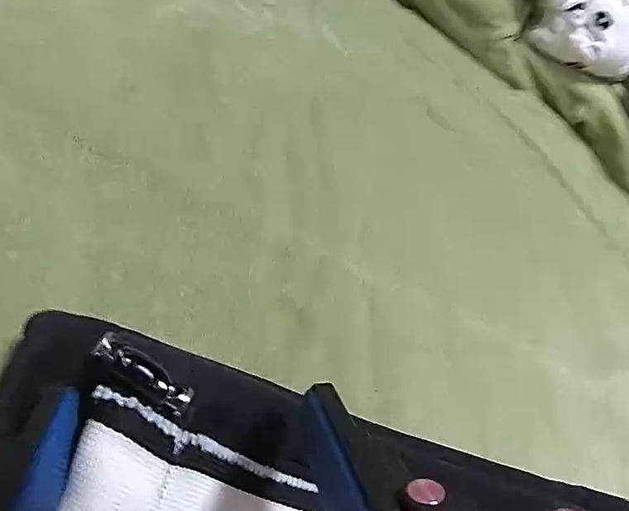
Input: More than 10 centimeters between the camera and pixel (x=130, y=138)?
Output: Yes
